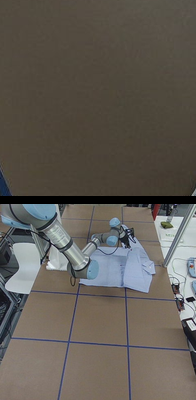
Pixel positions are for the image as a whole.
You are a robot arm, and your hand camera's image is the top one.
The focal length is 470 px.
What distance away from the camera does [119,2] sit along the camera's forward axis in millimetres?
533

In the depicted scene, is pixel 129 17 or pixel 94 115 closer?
pixel 94 115

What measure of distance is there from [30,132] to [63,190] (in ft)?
0.21

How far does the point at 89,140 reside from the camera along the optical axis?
1.554ft

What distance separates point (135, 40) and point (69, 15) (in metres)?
0.08

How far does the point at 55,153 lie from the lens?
468mm

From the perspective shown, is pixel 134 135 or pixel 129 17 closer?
pixel 134 135

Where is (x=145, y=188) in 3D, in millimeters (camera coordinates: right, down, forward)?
(44, 84, 459)

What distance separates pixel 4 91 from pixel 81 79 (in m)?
0.08

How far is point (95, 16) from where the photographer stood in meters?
0.53

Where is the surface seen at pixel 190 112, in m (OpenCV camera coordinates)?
(0.090, 0.014, 0.487)

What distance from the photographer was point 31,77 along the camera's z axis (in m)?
0.50

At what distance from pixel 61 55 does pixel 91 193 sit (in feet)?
0.49

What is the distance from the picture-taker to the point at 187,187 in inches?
18.16

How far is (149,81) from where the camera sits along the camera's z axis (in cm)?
49.8

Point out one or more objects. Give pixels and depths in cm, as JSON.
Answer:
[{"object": "table", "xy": [110, 67], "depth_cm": 50.4}]

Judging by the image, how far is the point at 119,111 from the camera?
0.49m
